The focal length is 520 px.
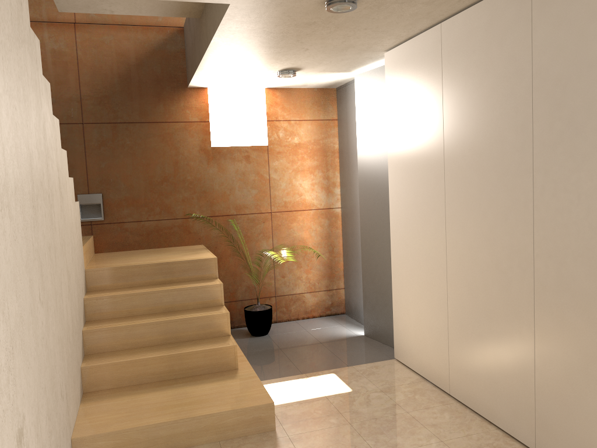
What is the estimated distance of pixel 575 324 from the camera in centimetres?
245

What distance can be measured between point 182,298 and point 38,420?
6.67ft

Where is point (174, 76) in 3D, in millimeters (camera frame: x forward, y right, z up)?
(5157, -1236, 1474)

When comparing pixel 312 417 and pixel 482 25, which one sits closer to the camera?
pixel 482 25

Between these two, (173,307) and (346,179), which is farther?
(346,179)

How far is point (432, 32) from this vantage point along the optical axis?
11.2 ft

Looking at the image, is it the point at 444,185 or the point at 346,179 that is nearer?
the point at 444,185

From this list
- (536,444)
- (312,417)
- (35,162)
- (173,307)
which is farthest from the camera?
(173,307)

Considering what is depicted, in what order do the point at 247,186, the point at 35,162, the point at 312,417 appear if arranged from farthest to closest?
the point at 247,186, the point at 312,417, the point at 35,162

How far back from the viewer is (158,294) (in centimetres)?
404

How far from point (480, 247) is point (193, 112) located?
3285 millimetres

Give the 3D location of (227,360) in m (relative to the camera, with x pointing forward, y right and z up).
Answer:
(3.72, -0.51, -0.98)

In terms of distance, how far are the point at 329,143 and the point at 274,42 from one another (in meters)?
2.14

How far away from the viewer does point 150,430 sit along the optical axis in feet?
9.69

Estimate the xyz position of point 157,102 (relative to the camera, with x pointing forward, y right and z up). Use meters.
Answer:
(5.13, -1.40, 1.20)

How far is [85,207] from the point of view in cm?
504

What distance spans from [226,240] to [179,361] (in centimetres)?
197

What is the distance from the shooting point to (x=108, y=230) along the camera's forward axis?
16.6 feet

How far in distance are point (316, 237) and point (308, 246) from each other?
134 mm

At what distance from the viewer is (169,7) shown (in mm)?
3708

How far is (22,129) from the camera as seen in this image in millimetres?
2182

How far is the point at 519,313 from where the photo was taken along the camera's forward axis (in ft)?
9.25

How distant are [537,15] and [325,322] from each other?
379 centimetres
